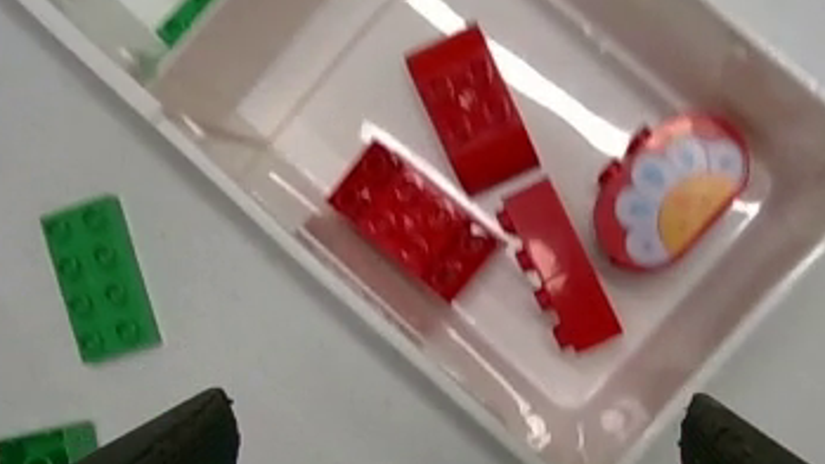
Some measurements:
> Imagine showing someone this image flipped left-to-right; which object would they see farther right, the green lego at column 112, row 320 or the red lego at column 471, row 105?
The green lego
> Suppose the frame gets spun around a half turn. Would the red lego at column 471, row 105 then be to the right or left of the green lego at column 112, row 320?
Left
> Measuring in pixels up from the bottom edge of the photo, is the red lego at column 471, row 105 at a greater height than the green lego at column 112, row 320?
Yes
